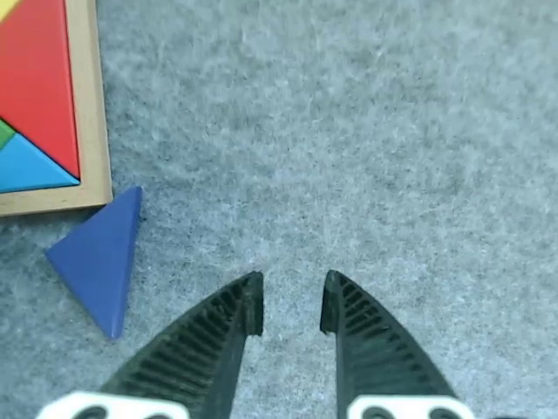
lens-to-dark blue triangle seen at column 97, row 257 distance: 0.164 metres
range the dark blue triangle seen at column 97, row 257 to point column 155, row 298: 0.030 metres
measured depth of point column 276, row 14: 0.182 metres
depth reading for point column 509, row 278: 0.180 metres
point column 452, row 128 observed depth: 0.182 metres
